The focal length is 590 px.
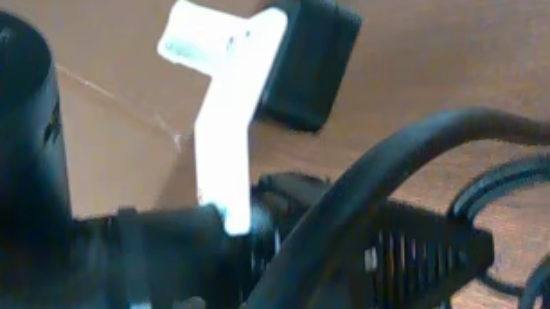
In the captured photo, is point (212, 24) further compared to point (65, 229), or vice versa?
point (212, 24)

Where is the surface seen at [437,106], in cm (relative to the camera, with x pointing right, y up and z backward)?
(14.1, 4.3, -52.3)

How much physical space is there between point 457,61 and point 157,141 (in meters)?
0.567

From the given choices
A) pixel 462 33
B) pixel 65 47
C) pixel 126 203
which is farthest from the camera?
pixel 126 203

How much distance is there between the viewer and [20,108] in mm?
114

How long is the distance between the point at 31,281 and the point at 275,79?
0.089m

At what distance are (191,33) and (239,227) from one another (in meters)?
0.072

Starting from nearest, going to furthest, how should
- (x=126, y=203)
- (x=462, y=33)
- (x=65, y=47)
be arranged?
(x=462, y=33) → (x=65, y=47) → (x=126, y=203)

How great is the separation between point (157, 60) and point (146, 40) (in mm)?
37

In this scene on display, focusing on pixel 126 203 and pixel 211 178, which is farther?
pixel 126 203

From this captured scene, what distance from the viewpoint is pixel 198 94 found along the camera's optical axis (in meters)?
0.989

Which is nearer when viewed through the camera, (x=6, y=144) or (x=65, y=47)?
(x=6, y=144)

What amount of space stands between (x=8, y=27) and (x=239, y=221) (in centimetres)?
9.2

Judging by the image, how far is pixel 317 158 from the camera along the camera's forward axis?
640 millimetres

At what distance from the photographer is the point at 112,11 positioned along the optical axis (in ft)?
3.003

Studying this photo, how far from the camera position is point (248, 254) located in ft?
0.611

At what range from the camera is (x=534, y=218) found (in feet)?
1.300

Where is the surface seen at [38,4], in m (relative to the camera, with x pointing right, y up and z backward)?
(-0.367, 0.232, -0.865)

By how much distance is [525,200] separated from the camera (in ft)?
1.340

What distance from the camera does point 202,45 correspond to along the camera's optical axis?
20.3cm

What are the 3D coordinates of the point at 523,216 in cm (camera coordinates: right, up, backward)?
(16.4, -4.0, -40.4)

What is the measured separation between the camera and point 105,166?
93.0 centimetres

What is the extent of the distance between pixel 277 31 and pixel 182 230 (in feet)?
0.225
